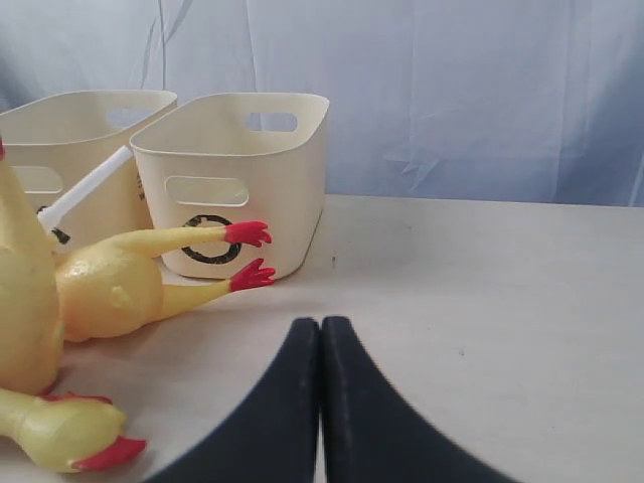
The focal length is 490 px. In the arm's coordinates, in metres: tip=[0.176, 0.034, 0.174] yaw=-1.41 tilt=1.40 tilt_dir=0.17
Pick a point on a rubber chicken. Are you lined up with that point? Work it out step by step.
Rubber chicken: pixel (32, 329)
Spot straight below the gripper: below the image
Error right in the image: about -0.201 m
Error up in the image: about 0.173 m
Image right, in the arm's axes = (cos(yaw), sin(yaw)) = (cos(-1.41), sin(-1.41)) = (0.160, -0.987)
Image up, in the arm's axes = (-sin(yaw), cos(yaw)) = (0.987, 0.160)
Move = error right * image right + error up * image up = -0.201 * (0.160, -0.987) + 0.173 * (0.987, 0.160) = (0.139, 0.226) m
Goal = tip + move = (0.176, 0.034) + (0.139, 0.226) = (0.315, 0.260) m
Length of the move = sqrt(0.139^2 + 0.226^2) = 0.265 m
Lined up (within 0.02 m)? 0.265 >= 0.02, so no
